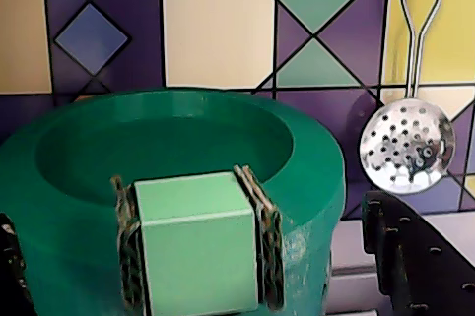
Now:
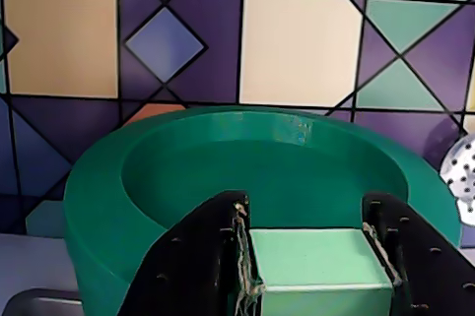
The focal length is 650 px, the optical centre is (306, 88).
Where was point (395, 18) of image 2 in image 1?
[306, 0]
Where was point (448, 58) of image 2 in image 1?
[360, 35]
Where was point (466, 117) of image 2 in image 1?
[382, 90]
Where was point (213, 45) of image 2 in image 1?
[137, 36]
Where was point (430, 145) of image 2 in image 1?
[352, 120]
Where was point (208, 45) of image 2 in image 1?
[132, 37]
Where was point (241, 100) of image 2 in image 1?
[168, 86]
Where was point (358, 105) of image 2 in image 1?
[278, 85]
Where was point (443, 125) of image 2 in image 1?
[363, 100]
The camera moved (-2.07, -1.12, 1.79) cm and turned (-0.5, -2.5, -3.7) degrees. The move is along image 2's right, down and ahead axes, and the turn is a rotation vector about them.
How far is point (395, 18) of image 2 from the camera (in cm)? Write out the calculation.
Match in image 1: (306, 0)
Lens distortion: small
Corrected for the turn = (306, 0) rotated by (0.5, 2.5, 3.7) degrees = (340, -5)
Shift in x = 340 − 395 = -55 px
Pixels from centre = 340 − 306 = 34 px
Depth = (focal length × move right − pixels from centre × move ahead) ÷ shift = (650 × (-2.07) − 34 × 1.79) ÷ (-55) = (-1345.5 − 60.86) ÷ (-55) = -1406.36 ÷ (-55) = 25.6 cm
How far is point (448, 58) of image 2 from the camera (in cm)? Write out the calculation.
Match in image 1: (360, 35)
Lens distortion: small
Corrected for the turn = (360, 35) rotated by (0.5, 2.5, 3.7) degrees = (392, 34)
Shift in x = 392 − 448 = -56 px
Pixels from centre = 392 − 306 = 86 px
Depth = (focal length × move right − pixels from centre × move ahead) ÷ shift = (650 × (-2.07) − 86 × 1.79) ÷ (-56) = (-1345.5 − 153.94) ÷ (-56) = -1499.44 ÷ (-56) = 26.8 cm
